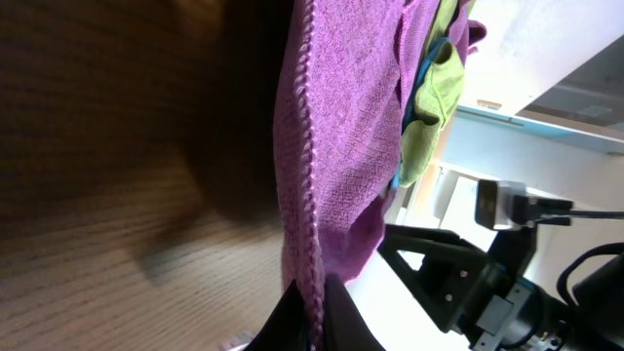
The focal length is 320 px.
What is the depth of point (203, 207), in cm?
12.0
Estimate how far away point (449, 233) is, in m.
0.29
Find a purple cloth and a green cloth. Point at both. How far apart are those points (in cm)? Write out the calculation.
Purple cloth: pixel (356, 39), depth ~ 16.0 cm
Green cloth: pixel (439, 93), depth ~ 48.0 cm
Difference in the image plane ~ 17.8 cm
Depth difference = 48.0 - 16.0 = 32.0 cm
Distance = sqrt(difference in the image plane**2 + depth difference**2) = sqrt(17.8**2 + 32.0**2) = 36.6 cm
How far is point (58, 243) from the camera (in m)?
0.08
